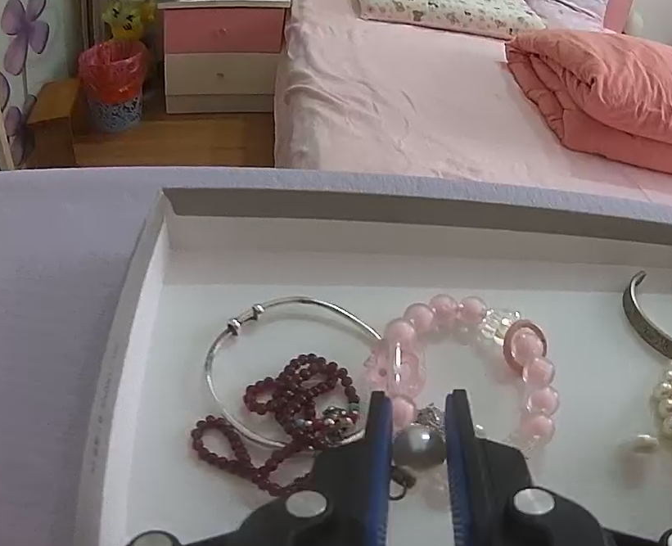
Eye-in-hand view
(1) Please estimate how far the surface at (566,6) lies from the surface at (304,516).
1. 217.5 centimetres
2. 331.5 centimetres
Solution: 1
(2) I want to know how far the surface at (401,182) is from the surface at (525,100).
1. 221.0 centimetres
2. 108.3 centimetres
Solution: 2
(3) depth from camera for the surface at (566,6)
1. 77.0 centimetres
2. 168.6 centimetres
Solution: 2
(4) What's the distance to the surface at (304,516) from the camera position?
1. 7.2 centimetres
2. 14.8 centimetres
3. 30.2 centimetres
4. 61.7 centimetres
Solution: 1
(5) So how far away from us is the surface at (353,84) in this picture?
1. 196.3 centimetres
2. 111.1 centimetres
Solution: 2
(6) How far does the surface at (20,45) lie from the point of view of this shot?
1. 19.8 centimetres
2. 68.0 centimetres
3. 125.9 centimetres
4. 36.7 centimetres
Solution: 3
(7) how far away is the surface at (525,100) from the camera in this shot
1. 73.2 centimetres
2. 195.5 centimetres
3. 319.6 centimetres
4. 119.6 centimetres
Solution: 4
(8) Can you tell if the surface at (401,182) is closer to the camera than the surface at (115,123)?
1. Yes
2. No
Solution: 1
